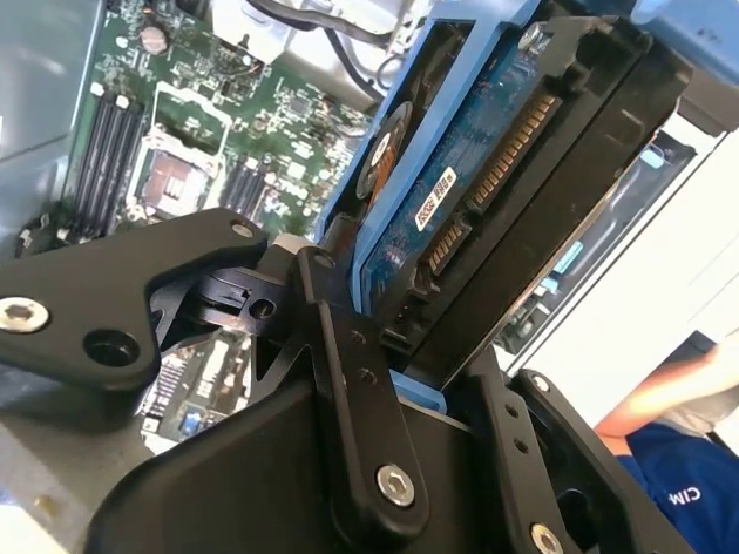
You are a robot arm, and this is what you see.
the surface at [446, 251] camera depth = 4 in.
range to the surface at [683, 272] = 21 in.
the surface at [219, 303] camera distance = 4 in.
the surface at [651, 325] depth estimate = 23 in.
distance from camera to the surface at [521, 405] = 4 in.
